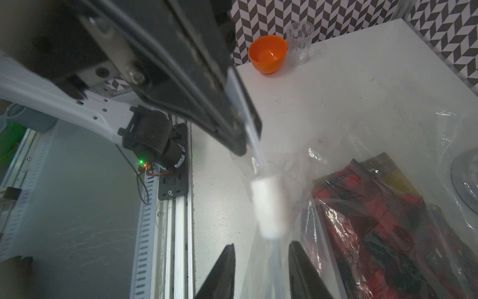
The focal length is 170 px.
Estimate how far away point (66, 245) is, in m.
0.39
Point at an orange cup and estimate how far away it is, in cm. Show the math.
Position in the image: (268, 49)
Opposite edges: (261, 72), (271, 35)
Span in the image = √((271 - 261)² + (72 - 35)²) = 38 px
True span ≈ 11.2 cm
Distance from the camera = focal length · true span / span in the image = 170 · 11.2 / 38 = 50.1 cm
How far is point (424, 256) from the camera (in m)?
0.28
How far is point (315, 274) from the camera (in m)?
0.07
